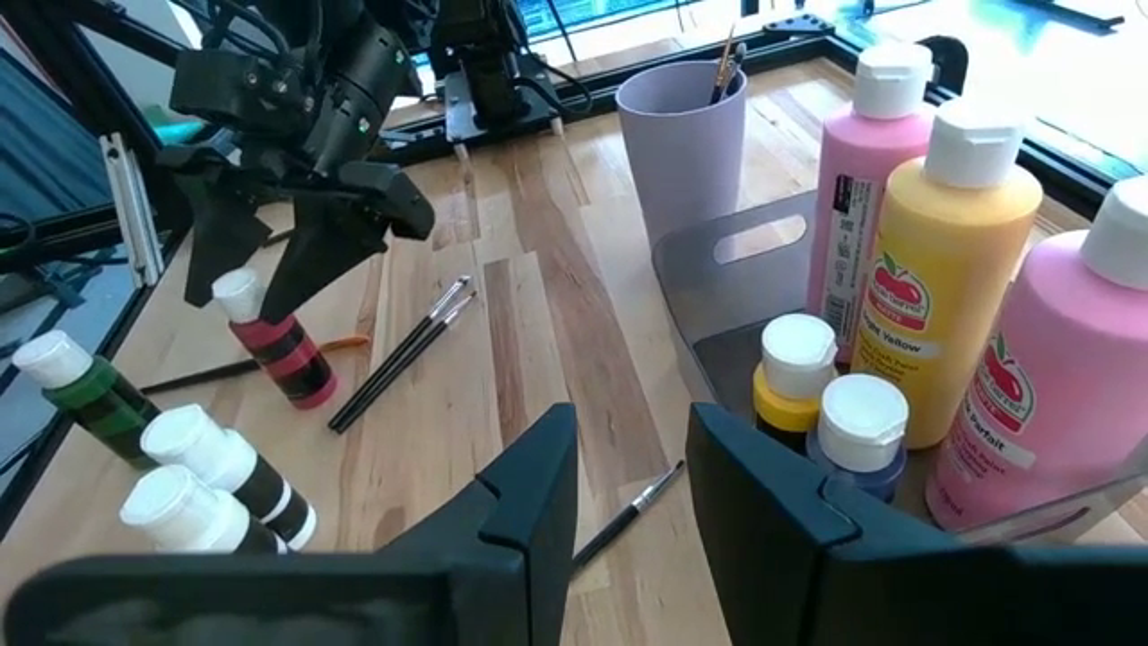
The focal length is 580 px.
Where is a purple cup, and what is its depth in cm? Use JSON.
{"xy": [684, 133], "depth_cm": 34.0}
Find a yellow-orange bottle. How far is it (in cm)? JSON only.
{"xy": [962, 196], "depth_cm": 20.0}
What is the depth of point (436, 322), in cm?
42.7
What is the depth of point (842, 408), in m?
0.19
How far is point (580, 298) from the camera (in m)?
0.42
